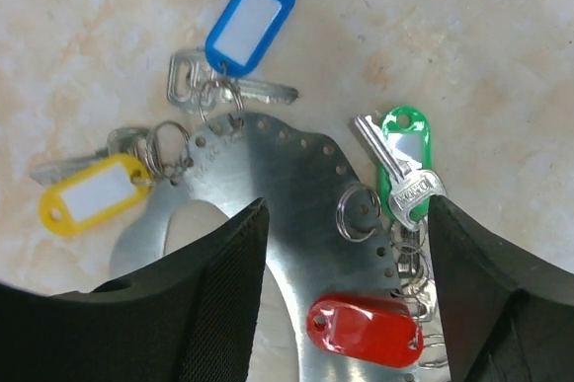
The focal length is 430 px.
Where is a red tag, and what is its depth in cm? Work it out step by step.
Position in the image: (363, 328)
Edge pixels: (308, 312), (422, 340)
Apparent size = sqrt((422 - 308)**2 + (340 - 312)**2) = 117 px
Real size ~ 4.8 cm
Depth = focal length * real size / apparent size = 430 * 4.8 / 117 = 17.6 cm
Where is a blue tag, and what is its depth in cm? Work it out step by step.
Position in the image: (261, 5)
Edge pixels: (227, 7), (275, 36)
Apparent size = sqrt((275 - 227)**2 + (36 - 7)**2) = 56 px
Real size ~ 2.2 cm
Depth = focal length * real size / apparent size = 430 * 2.2 / 56 = 16.9 cm
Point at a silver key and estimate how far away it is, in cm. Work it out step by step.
Position in the image: (54, 171)
Edge pixels: (31, 177), (148, 131)
Apparent size = sqrt((148 - 31)**2 + (177 - 131)**2) = 126 px
Real size ~ 5.2 cm
Depth = focal length * real size / apparent size = 430 * 5.2 / 126 = 17.7 cm
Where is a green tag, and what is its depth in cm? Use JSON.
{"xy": [406, 128], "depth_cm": 18.0}
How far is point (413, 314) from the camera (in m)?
0.185
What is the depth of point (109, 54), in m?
0.173
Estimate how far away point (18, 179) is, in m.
0.174
